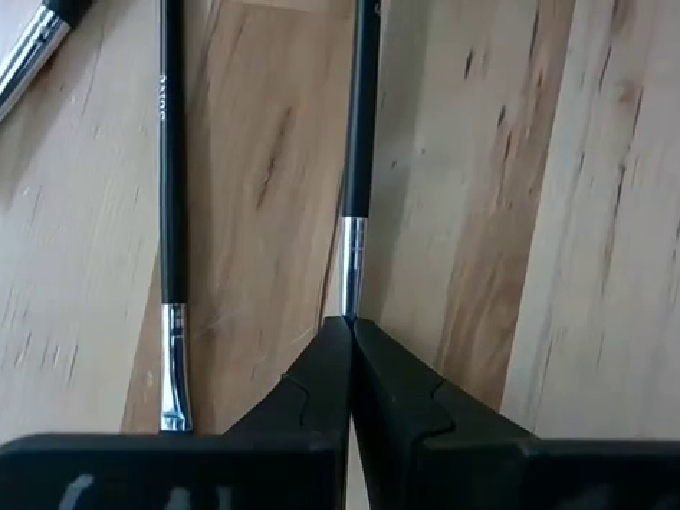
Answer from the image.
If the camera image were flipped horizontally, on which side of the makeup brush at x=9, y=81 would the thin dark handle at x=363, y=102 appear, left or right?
Left

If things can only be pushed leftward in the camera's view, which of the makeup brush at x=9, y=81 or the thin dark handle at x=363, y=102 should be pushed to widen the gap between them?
The makeup brush

